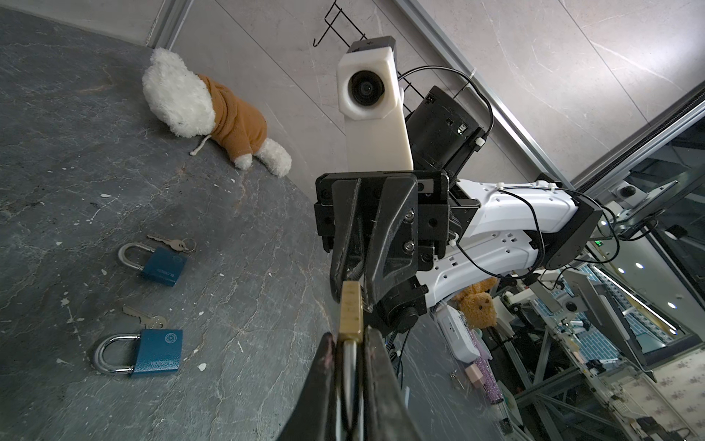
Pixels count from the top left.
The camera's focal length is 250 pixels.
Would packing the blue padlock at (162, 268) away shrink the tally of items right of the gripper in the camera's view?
no

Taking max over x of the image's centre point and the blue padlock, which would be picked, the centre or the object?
the centre

